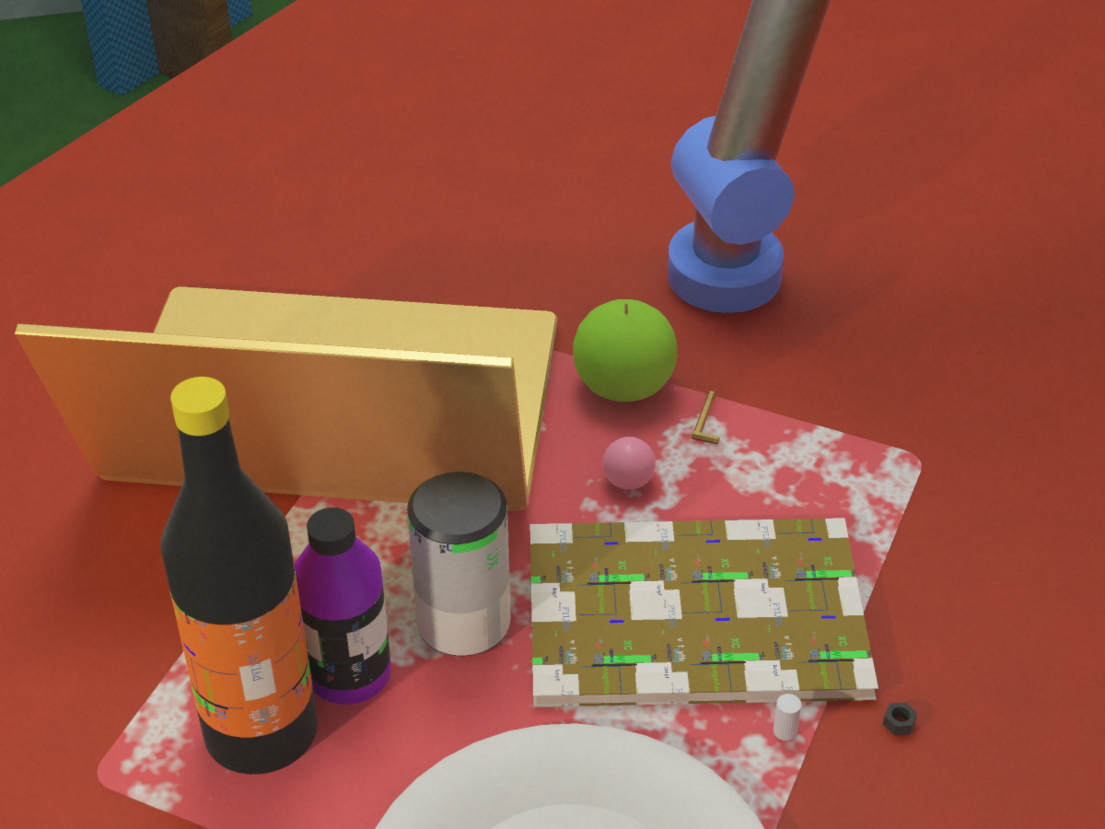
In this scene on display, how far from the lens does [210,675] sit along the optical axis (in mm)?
1100

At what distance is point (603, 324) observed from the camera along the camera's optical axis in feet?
4.540

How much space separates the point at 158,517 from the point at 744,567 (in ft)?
1.436

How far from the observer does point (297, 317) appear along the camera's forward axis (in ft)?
4.875

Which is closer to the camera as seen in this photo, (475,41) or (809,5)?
(809,5)

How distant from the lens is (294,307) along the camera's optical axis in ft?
4.907

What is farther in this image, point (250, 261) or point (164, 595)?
point (250, 261)

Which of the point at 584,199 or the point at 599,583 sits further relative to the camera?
the point at 584,199

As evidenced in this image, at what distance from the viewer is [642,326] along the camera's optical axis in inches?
54.34

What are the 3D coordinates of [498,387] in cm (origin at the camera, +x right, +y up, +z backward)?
(-3.6, 1.8, -117.6)

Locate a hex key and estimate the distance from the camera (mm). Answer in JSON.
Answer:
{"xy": [703, 420], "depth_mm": 1402}

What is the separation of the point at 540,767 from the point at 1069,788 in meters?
0.343

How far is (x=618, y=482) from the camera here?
133.5 cm

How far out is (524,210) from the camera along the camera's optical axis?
1615 mm

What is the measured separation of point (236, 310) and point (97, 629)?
0.340 metres

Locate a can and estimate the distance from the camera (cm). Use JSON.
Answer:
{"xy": [459, 562], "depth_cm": 116.6}

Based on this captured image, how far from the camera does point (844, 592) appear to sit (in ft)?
4.137

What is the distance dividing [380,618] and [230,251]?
1.691 ft

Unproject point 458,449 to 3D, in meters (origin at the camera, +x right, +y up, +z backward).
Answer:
(-0.067, -0.024, -1.259)
